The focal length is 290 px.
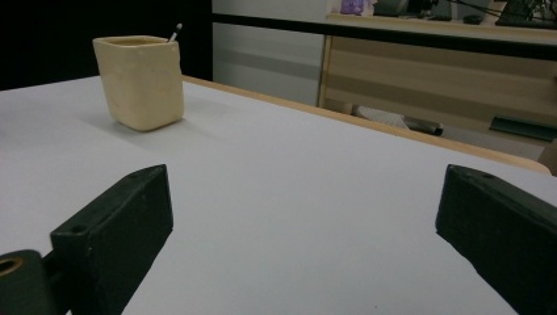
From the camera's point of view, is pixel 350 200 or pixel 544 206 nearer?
pixel 544 206

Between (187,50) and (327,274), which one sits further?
(187,50)

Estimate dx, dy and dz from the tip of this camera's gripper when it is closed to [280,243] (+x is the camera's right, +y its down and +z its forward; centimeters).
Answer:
(-0.7, 5.9, 10.5)

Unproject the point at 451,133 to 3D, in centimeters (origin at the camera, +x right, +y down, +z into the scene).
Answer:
(119.6, -16.4, 195.8)

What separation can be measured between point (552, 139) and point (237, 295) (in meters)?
1.475

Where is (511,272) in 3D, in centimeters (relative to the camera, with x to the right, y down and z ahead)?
(5.4, 2.7, 6.5)

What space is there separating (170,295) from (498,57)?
1.401m

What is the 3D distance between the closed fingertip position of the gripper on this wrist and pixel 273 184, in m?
0.177

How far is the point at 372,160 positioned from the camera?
0.343 meters

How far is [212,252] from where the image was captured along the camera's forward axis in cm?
20.6

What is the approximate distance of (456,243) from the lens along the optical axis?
81 mm

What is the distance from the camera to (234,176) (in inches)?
11.69

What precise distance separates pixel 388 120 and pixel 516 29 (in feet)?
3.111

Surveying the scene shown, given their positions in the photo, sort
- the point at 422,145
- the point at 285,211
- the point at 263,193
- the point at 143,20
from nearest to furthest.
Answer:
the point at 285,211, the point at 263,193, the point at 422,145, the point at 143,20

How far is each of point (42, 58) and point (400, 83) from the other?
135.0 cm

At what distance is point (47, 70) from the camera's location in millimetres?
769

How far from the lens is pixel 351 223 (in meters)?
0.242

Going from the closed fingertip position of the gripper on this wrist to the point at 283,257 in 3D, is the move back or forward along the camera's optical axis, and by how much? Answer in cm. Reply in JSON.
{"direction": "forward", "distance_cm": 9.3}

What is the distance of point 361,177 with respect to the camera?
0.308 meters

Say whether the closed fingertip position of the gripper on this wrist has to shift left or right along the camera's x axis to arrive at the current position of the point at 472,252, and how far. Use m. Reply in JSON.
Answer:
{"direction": "right", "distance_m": 0.043}

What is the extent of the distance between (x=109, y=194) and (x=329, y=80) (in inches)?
61.44

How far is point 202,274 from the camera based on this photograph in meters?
0.189

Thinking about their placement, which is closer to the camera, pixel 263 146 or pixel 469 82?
pixel 263 146

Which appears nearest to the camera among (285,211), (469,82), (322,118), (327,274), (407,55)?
(327,274)

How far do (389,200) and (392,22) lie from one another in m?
1.220

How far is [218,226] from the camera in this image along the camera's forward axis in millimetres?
230

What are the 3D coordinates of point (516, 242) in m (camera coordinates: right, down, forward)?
(0.053, 0.019, 0.063)
